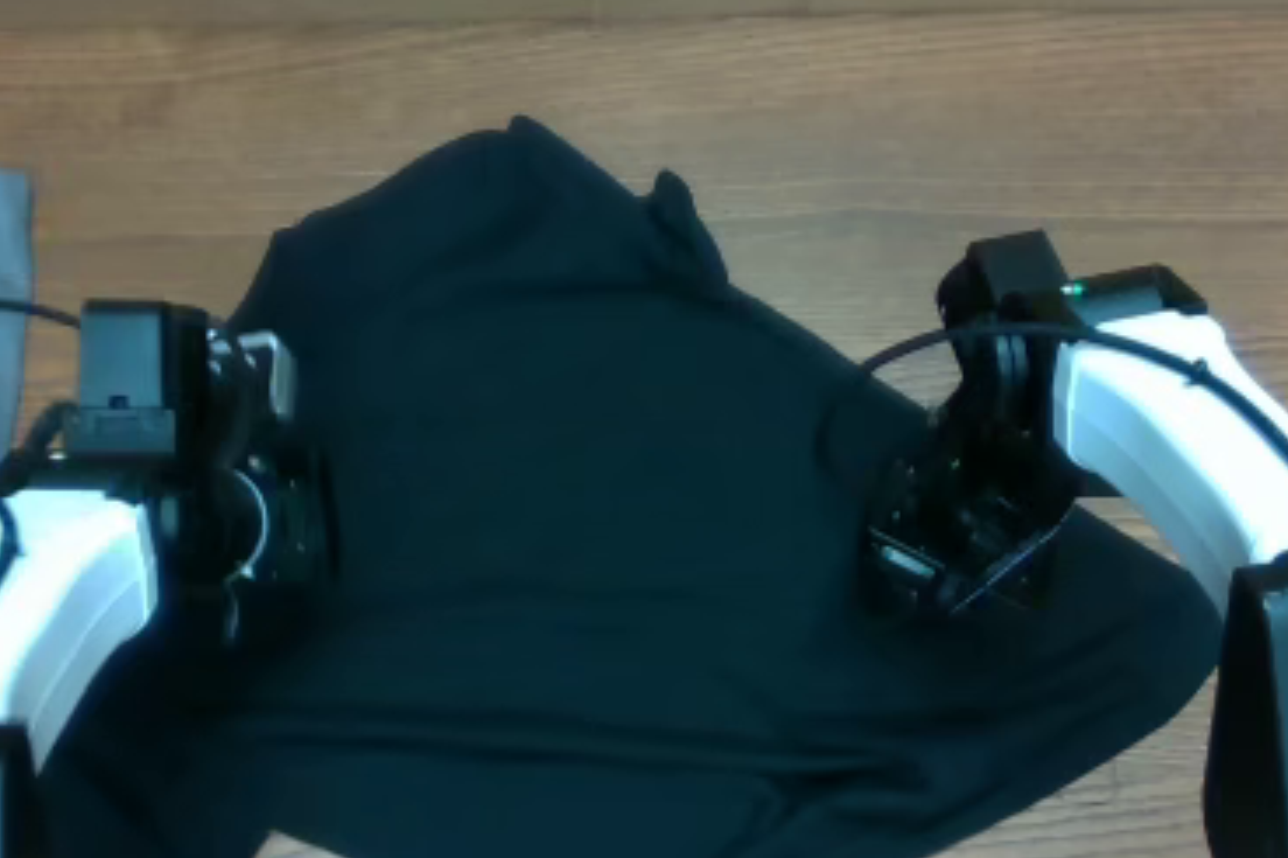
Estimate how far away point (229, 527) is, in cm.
76.9
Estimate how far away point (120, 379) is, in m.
0.71
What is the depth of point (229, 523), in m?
0.77
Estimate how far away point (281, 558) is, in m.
0.82
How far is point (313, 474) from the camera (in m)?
0.81
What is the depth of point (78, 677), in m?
0.58
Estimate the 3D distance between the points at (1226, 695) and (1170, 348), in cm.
17.1
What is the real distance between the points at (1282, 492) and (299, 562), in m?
0.47
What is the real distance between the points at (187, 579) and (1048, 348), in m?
0.45
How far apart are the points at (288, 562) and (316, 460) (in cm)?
5.4
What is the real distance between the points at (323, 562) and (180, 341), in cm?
14.1
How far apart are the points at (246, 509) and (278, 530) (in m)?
0.04
